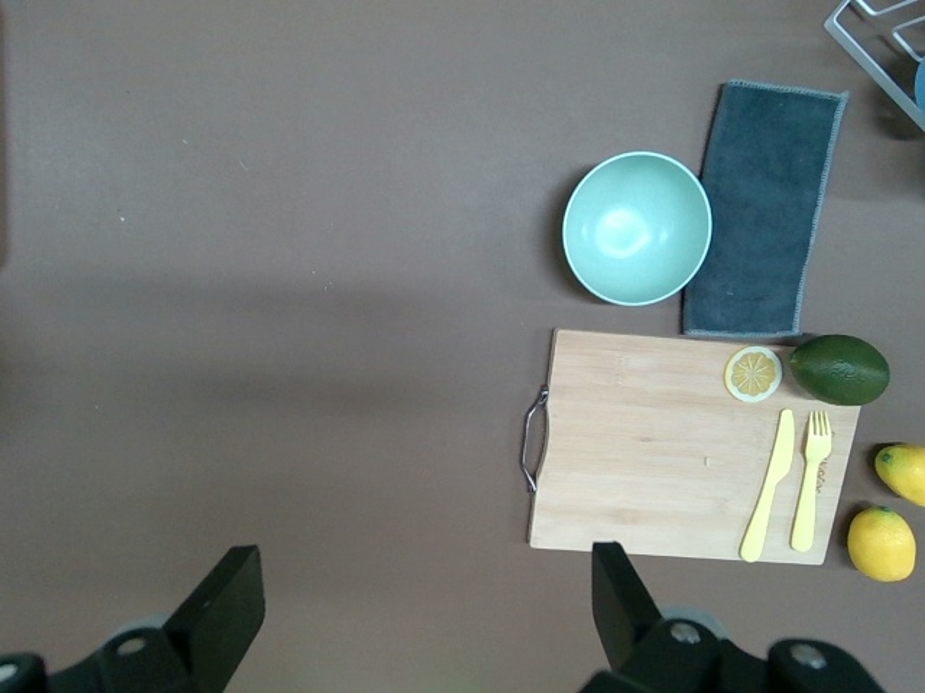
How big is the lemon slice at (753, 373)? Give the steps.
Actual size ≈ 5.7 cm
Endpoints: (740, 399), (766, 348)
Apparent size = sqrt((766 - 740)^2 + (399 - 348)^2) = 57 px
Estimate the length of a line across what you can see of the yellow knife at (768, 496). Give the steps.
Actual size ≈ 16.6 cm
Endpoints: (749, 560), (793, 415)
Apparent size = sqrt((793 - 749)^2 + (560 - 415)^2) = 152 px
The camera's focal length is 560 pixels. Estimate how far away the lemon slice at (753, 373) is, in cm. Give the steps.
Depth = focal length * actual size / apparent size = 560 * 5.7 / 57 = 56.0 cm
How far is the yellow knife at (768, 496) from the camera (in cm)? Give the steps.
Depth = focal length * actual size / apparent size = 560 * 16.6 / 152 = 61.2 cm
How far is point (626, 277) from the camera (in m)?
0.53
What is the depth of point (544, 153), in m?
0.52
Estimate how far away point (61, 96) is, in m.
0.50
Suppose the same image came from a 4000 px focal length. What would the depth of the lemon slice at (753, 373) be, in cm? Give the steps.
Depth = focal length * actual size / apparent size = 4000 * 5.7 / 57 = 400.0 cm
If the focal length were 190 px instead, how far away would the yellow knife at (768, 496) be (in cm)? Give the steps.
Depth = focal length * actual size / apparent size = 190 * 16.6 / 152 = 20.8 cm
